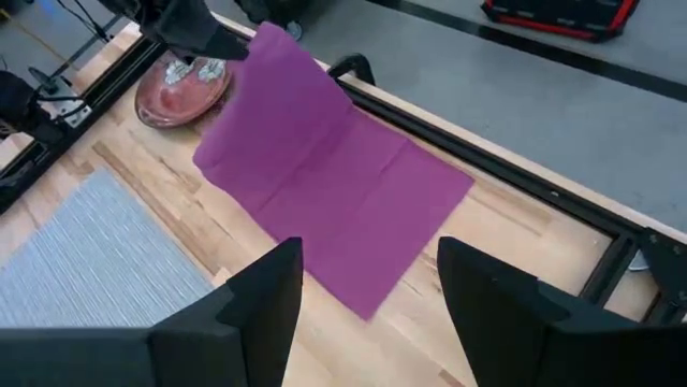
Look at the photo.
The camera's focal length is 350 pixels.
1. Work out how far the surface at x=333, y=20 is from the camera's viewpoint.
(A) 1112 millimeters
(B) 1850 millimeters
(B) 1850 millimeters
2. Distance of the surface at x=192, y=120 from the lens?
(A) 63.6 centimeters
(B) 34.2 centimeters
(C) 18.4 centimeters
(A) 63.6 centimeters
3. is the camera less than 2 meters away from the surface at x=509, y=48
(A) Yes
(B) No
(A) Yes
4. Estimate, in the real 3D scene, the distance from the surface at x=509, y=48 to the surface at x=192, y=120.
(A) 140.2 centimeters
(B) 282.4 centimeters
(A) 140.2 centimeters
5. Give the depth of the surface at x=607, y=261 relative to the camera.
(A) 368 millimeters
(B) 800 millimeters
(A) 368 millimeters
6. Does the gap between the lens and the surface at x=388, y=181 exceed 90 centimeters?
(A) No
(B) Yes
(A) No
